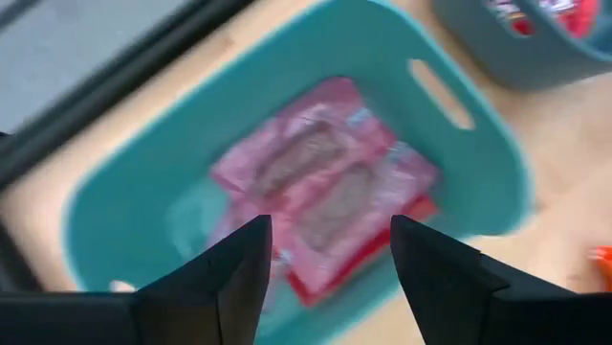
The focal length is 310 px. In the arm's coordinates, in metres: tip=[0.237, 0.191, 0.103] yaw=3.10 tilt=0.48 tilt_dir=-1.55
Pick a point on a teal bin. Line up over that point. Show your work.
Teal bin: at (149, 202)
Where the gripper would land: (329, 224)
Error right in the picture: about -0.114 m
Error up in the picture: about 0.014 m
Picture right, in the arm's axes = (cos(yaw), sin(yaw)) = (cos(3.10), sin(3.10)) = (-0.999, 0.042)
Picture up, in the arm's axes = (-sin(yaw), cos(yaw)) = (-0.042, -0.999)
Move = error right * picture right + error up * picture up = -0.114 * (-0.999, 0.042) + 0.014 * (-0.042, -0.999) = (0.113, -0.019) m
Goal = tip + move = (0.237, 0.191) + (0.113, -0.019) = (0.350, 0.172) m
Distance to move = sqrt(0.113^2 + (-0.019)^2) = 0.115 m
Lined up before the move (within 0.02 m)? 0.115 >= 0.02, so no
